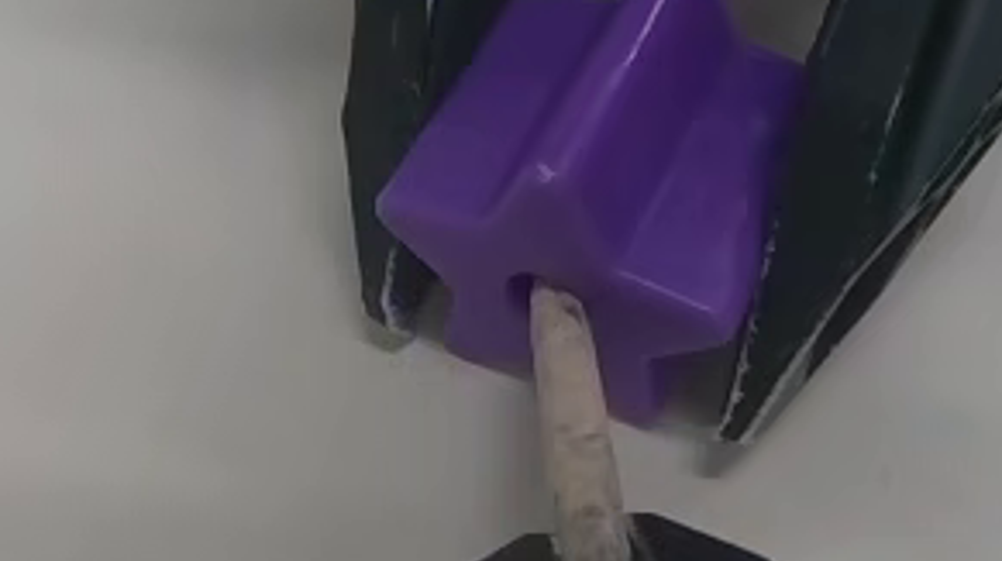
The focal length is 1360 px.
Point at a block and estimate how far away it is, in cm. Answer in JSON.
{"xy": [593, 194], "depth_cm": 10.4}
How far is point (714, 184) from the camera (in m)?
0.109
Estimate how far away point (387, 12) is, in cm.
11.9
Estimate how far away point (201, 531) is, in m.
0.121
